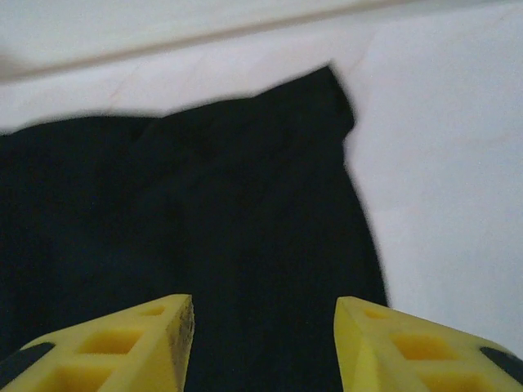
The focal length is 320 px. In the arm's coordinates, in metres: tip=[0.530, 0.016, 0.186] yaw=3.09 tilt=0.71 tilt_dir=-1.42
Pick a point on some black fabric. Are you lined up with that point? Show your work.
Black fabric: at (224, 203)
Spot straight below the gripper: (297, 285)
Error right in the picture: about -0.062 m
Error up in the picture: about 0.067 m
Picture right, in the arm's axes = (cos(yaw), sin(yaw)) = (cos(3.09), sin(3.09)) = (-0.999, 0.052)
Picture up, in the arm's axes = (-sin(yaw), cos(yaw)) = (-0.052, -0.999)
Move = error right * picture right + error up * picture up = -0.062 * (-0.999, 0.052) + 0.067 * (-0.052, -0.999) = (0.058, -0.070) m
Goal = tip + move = (0.530, 0.016) + (0.058, -0.070) = (0.588, -0.054) m
Distance to move = sqrt(0.058^2 + (-0.070)^2) = 0.091 m
Lined up (within 0.02 m)? 0.091 >= 0.02, so no
